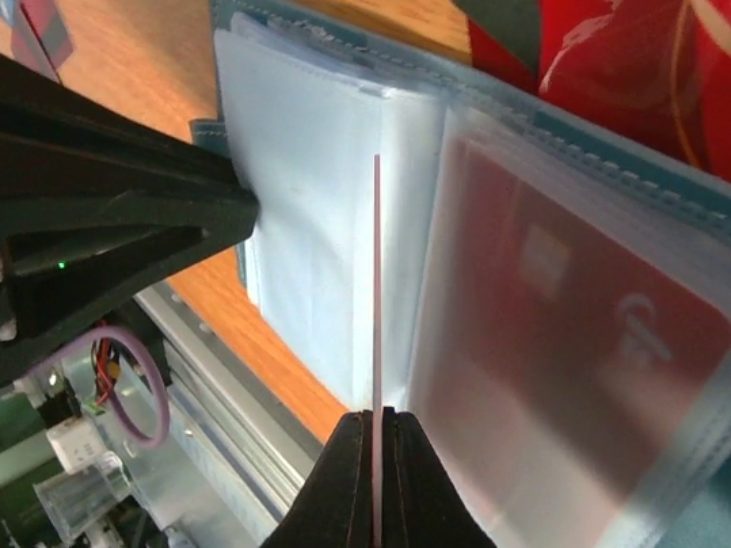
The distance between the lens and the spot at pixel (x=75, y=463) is 74.4cm.
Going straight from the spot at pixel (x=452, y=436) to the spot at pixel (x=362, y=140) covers 7.6cm.
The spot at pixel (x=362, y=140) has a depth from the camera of 10.1cm.
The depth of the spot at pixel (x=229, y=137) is 14.1cm.
